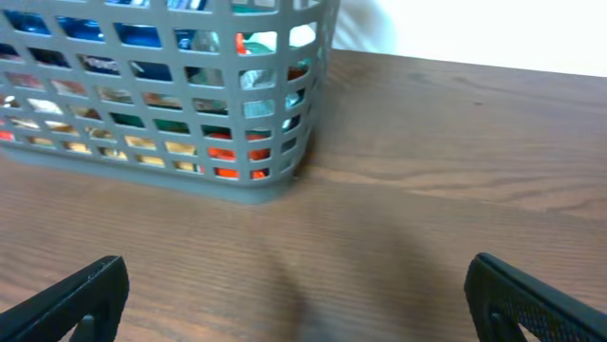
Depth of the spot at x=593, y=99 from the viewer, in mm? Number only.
472
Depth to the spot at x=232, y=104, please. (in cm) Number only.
20.2
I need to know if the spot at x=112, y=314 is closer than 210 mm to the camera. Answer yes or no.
yes
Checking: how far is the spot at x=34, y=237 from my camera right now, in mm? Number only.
265
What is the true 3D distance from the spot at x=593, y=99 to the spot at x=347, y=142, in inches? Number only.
16.3
